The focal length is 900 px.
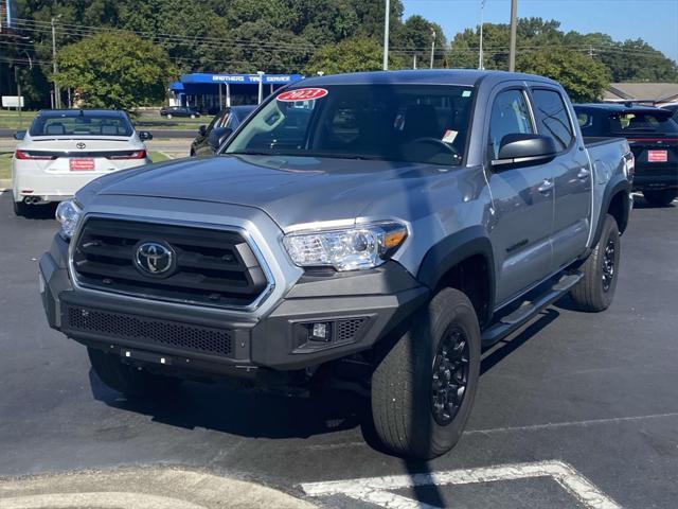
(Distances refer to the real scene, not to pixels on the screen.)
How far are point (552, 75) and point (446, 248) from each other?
48.0m

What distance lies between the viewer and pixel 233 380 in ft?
14.1

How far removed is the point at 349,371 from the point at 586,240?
308cm

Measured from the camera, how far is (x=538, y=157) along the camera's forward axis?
17.5ft

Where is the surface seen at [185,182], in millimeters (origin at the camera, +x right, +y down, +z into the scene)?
(-764, -357, 4492)

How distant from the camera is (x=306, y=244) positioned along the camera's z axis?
13.2ft

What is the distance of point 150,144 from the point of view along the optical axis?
33188mm

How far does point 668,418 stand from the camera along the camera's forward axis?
5.33m

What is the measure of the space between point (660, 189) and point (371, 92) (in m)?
10.3

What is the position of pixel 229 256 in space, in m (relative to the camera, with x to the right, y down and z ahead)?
(-0.49, 0.01, 4.04)

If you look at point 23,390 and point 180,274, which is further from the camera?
point 23,390

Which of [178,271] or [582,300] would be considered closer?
[178,271]

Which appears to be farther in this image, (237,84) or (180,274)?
(237,84)

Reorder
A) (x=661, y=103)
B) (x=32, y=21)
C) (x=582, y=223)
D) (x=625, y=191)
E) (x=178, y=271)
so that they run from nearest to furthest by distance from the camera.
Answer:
(x=178, y=271)
(x=582, y=223)
(x=625, y=191)
(x=661, y=103)
(x=32, y=21)

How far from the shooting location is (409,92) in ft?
18.6

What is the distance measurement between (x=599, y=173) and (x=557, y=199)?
121 cm

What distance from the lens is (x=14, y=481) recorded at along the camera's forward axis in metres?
4.37

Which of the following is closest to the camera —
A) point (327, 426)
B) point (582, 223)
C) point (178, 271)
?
point (178, 271)

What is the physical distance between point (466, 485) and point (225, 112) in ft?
40.9

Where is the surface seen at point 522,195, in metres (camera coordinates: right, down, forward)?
(1.12, -0.36, 5.49)

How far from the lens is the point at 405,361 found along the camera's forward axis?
425 centimetres

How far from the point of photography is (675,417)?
534 cm

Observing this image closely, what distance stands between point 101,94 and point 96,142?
33.6 meters
